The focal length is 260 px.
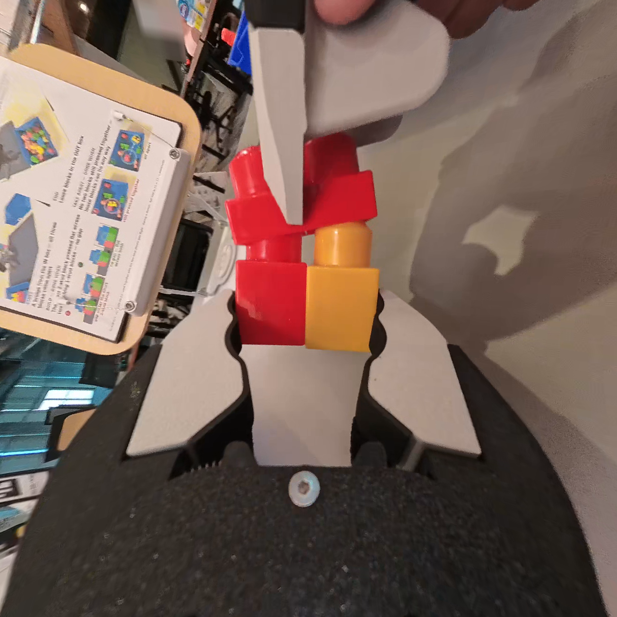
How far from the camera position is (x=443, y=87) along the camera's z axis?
18.4 centimetres

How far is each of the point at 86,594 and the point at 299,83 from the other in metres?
0.118

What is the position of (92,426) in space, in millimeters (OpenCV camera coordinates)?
(-53, 29, 64)

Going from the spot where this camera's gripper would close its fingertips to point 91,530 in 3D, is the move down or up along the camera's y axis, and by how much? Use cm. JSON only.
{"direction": "down", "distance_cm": 5.0}

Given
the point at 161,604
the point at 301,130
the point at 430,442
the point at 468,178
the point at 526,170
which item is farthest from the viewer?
the point at 468,178

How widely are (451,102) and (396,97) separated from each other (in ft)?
0.454

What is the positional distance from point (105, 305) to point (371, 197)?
1.174 feet

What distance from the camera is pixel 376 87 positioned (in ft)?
0.263

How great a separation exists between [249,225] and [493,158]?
0.143 meters

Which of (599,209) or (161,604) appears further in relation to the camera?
(599,209)

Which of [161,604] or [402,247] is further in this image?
[402,247]

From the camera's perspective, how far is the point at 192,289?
178.9 cm

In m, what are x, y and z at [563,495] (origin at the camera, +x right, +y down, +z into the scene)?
(0.051, 0.037, 0.051)

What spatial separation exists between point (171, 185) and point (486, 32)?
1.032 feet

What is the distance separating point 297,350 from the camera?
0.253 meters

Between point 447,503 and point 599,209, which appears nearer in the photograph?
point 447,503

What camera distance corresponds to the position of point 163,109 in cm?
31.9

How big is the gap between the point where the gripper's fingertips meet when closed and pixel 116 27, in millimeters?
7936

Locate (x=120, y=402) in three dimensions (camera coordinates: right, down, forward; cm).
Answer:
(-5.0, 2.5, 6.9)

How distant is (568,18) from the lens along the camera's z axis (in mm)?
132

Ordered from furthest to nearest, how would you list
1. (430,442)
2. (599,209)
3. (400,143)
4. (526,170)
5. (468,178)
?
(400,143) > (468,178) > (526,170) > (599,209) > (430,442)

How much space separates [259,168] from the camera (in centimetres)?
10.6

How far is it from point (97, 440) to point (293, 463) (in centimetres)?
19.4

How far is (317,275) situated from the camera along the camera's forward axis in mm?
110

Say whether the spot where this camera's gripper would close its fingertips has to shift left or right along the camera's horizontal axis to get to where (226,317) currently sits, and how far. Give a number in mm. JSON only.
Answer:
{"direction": "left", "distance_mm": 31}

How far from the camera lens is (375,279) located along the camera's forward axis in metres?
0.110

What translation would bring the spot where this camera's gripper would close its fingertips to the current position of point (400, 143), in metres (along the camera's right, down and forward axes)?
(0.074, -0.121, 0.062)
